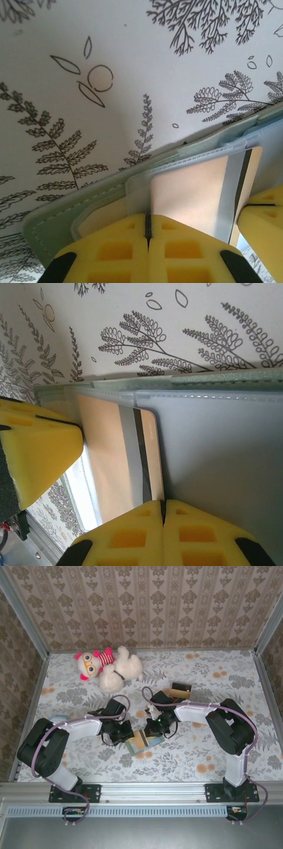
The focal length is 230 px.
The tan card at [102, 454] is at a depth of 5in.
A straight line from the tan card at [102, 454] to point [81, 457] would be 1in long.
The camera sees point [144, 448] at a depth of 4in.
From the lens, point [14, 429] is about 4in away.
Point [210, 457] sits 3in from the camera.
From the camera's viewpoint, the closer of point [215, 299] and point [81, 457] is point [215, 299].
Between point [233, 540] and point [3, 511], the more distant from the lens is point [3, 511].
